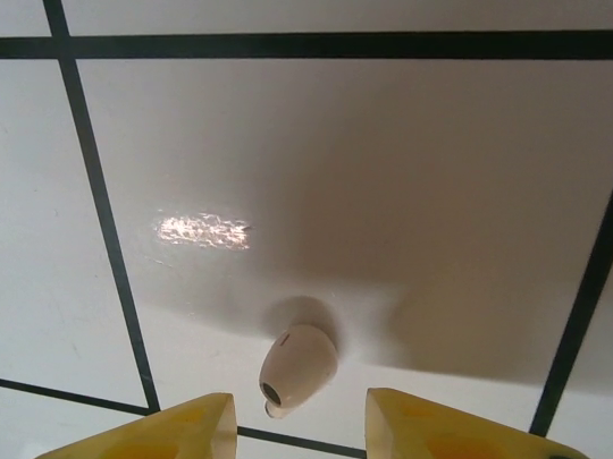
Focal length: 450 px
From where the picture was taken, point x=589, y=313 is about 3.4 inches away.
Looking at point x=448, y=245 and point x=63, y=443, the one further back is point x=63, y=443.
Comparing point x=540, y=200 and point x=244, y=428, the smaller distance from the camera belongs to point x=540, y=200.
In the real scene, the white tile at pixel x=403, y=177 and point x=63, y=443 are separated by 5.8 inches, point to point.
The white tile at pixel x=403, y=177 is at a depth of 3.2 inches.
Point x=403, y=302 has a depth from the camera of 3.7 inches.
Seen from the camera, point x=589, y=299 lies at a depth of 3.3 inches.
